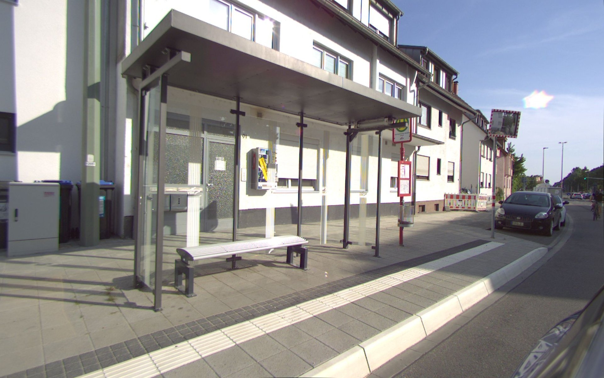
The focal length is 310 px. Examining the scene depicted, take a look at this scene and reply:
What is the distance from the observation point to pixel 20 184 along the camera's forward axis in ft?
15.3

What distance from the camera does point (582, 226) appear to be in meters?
13.3

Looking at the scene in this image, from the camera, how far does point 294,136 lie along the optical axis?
9.26 meters

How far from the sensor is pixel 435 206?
18.0 meters

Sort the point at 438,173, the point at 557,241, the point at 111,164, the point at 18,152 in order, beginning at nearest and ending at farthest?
the point at 18,152 < the point at 111,164 < the point at 557,241 < the point at 438,173

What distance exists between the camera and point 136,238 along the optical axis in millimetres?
5928

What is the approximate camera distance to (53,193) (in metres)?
4.95

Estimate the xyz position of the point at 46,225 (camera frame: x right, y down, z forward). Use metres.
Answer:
(-3.94, 0.60, 4.90)

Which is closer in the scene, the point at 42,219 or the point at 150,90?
the point at 150,90

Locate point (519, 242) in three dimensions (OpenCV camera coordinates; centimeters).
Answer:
(553, 137, 780)

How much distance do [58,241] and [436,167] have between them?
696 inches

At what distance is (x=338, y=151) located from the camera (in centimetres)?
1067

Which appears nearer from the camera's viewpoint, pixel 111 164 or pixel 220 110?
pixel 111 164

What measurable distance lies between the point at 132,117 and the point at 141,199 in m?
1.52

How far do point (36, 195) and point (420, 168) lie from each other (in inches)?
625

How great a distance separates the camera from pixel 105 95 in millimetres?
6347

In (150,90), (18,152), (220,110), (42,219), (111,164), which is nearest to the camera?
(150,90)

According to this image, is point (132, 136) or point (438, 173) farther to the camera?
point (438, 173)

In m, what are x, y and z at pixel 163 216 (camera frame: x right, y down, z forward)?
(-1.35, 0.30, 3.12)

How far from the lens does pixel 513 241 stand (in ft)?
26.2

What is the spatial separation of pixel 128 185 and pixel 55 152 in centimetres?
155

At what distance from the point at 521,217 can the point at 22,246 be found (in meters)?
13.2

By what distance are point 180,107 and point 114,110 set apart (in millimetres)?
1382
